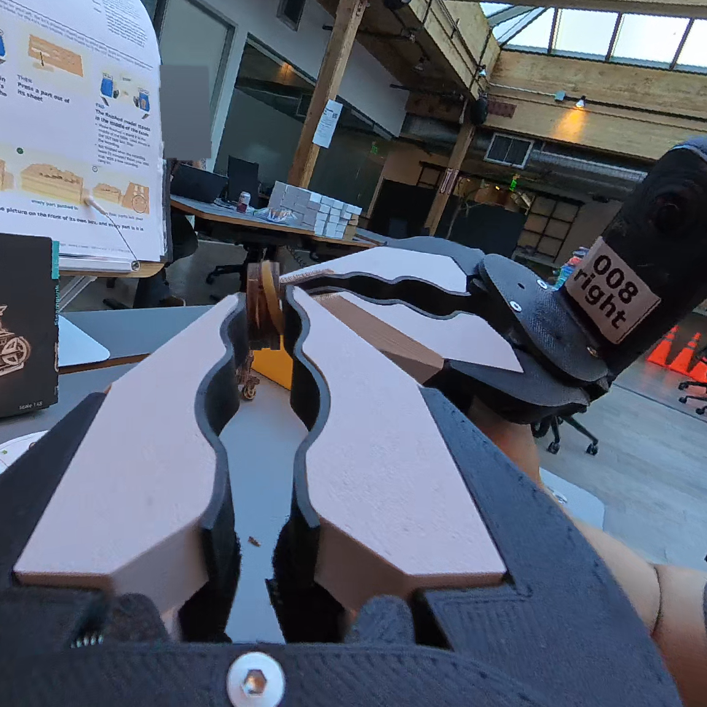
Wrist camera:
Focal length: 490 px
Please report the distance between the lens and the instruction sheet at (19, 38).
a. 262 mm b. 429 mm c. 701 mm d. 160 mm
b
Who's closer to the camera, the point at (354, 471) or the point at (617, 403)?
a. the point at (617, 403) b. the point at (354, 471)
b
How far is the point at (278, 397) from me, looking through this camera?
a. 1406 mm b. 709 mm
b
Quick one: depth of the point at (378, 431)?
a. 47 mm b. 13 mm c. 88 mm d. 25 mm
c
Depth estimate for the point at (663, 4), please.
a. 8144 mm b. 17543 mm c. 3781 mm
c
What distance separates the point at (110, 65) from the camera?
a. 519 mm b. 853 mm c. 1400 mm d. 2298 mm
a
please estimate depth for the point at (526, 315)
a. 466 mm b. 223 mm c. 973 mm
b
